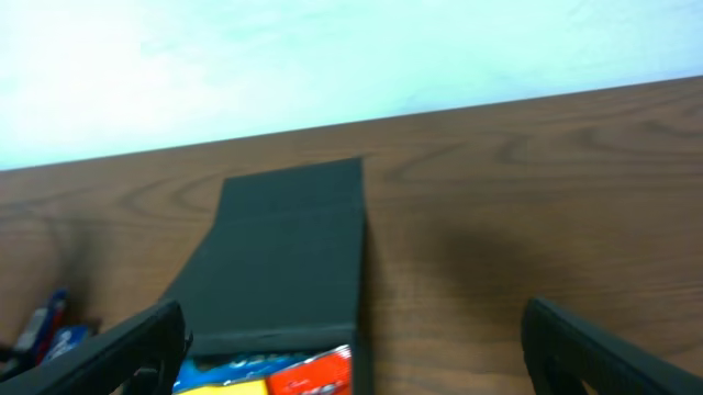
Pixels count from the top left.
1. Guess how far point 547,144 is from the lens.
42.8 centimeters
2. Compute the depth difference, point 589,63 minus point 213,339.
16.4 centimeters
3. quick check: point 258,170 or point 683,188 closer to cam?
point 683,188
4. distance camera point 673,74
46.4 centimeters
5. Estimate the distance between the camera and point 533,172.
41.1 centimeters
6. need distance point 547,144 to point 213,339
41.9 centimeters
7. how far point 673,74 from point 533,172
25.7 centimeters
